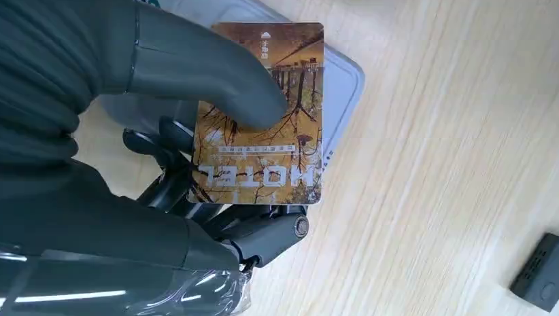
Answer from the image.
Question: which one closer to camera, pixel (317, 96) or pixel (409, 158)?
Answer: pixel (317, 96)

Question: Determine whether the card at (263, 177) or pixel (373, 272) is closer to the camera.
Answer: card at (263, 177)

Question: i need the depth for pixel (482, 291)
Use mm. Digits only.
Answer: 286

